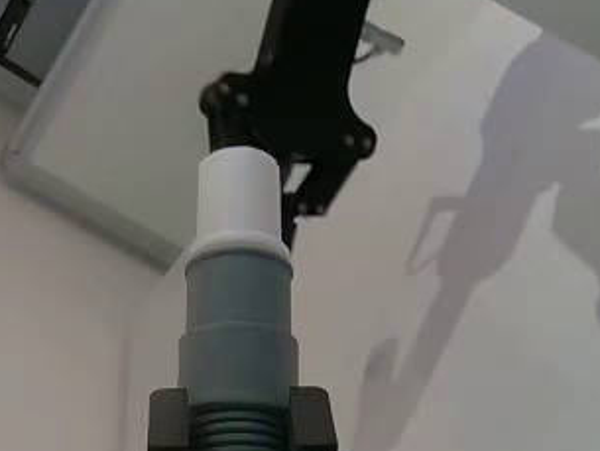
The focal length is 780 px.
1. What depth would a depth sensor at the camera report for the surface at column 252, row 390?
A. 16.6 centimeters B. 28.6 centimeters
A
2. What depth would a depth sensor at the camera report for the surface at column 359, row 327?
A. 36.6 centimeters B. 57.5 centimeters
B
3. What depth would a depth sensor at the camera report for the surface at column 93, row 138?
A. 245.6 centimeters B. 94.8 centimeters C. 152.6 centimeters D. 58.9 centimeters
C
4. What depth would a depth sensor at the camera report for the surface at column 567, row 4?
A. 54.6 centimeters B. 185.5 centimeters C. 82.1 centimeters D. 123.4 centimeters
D
